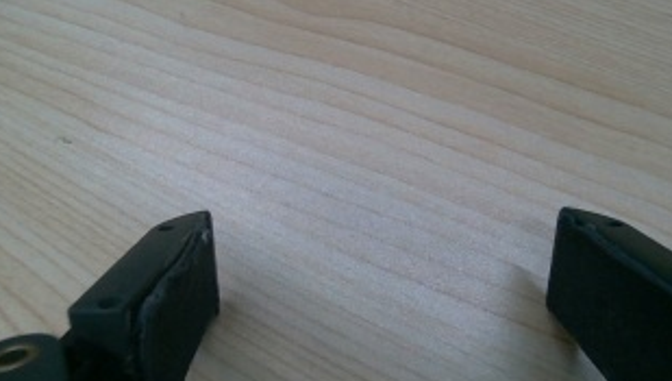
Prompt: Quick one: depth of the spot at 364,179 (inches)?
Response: 4.7 in.

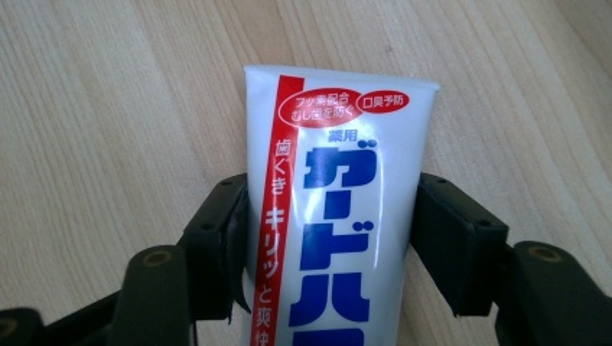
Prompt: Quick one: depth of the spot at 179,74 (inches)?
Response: 4.3 in.

